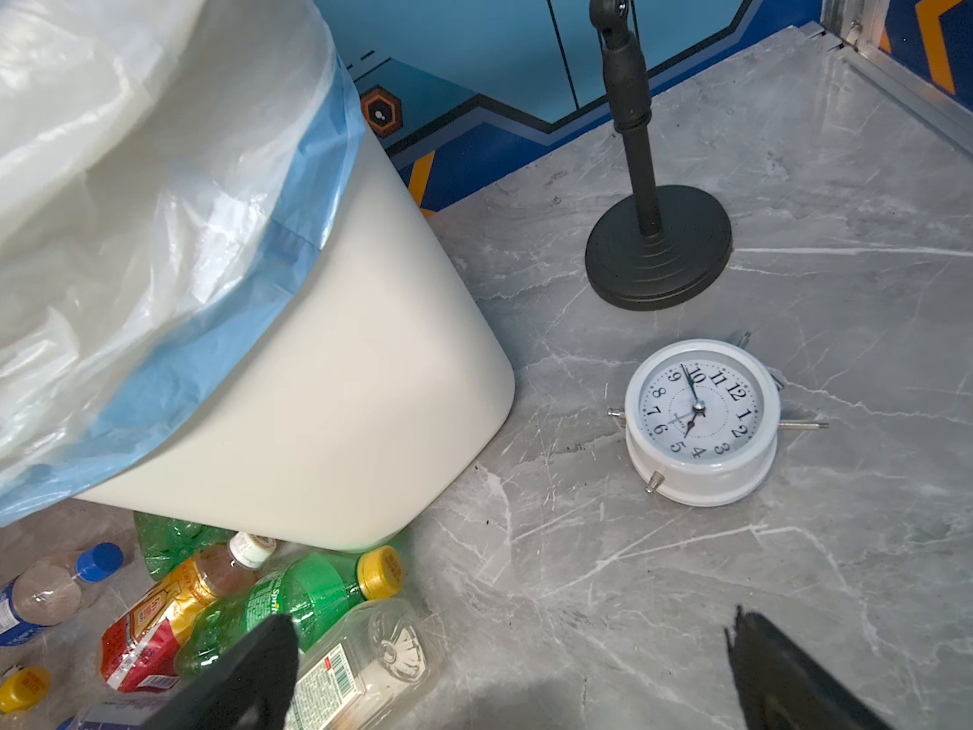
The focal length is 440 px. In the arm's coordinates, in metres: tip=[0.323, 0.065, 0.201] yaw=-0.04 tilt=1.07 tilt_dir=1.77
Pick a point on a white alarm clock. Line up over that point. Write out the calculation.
White alarm clock: pixel (700, 415)
Where the gripper would land: (648, 660)
Error right in the image ≈ 0.054 m
Error up in the image ≈ 0.111 m
Image right, in the arm's axes = (cos(yaw), sin(yaw)) = (cos(-0.04), sin(-0.04)) = (0.999, -0.040)
Image up, in the arm's axes = (-sin(yaw), cos(yaw)) = (0.040, 0.999)
Move = error right × image right + error up × image up = 0.054 × (0.999, -0.040) + 0.111 × (0.040, 0.999) = (0.058, 0.109) m
Target = tip + move = (0.323, 0.065) + (0.058, 0.109) = (0.381, 0.174) m
Distance to move = √(0.058² + 0.109²) = 0.123 m
Already lined up (within 0.02 m)? 0.123 ≥ 0.02, so no
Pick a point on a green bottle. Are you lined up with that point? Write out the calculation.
Green bottle: pixel (323, 585)
Where the gripper would land: (648, 660)
Error right in the image ≈ -0.196 m
Error up in the image ≈ 0.043 m
Image right, in the arm's axes = (cos(yaw), sin(yaw)) = (cos(-0.04), sin(-0.04)) = (0.999, -0.040)
Image up, in the arm's axes = (-sin(yaw), cos(yaw)) = (0.040, 0.999)
Move = error right × image right + error up × image up = -0.196 × (0.999, -0.040) + 0.043 × (0.040, 0.999) = (-0.194, 0.051) m
Target = tip + move = (0.323, 0.065) + (-0.194, 0.051) = (0.129, 0.116) m
Distance to move = √((-0.194)² + 0.051²) = 0.201 m
Lined up (within 0.02 m)? 0.201 ≥ 0.02, so no
